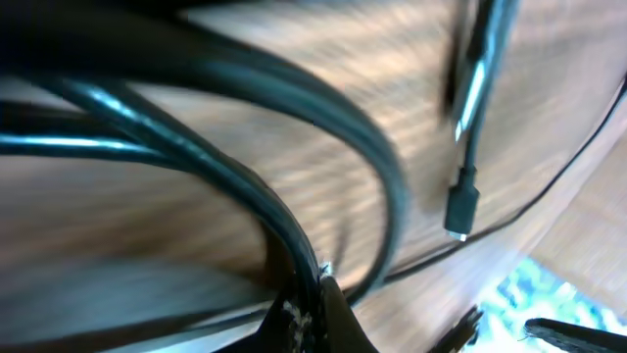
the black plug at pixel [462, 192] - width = 1 cm.
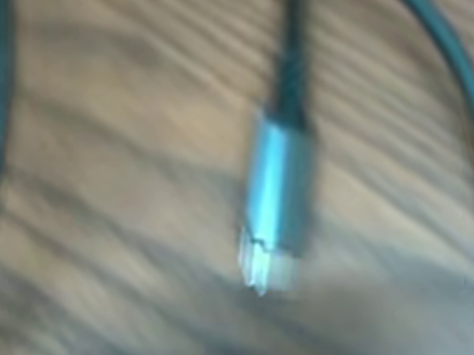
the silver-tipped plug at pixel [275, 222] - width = 1 cm.
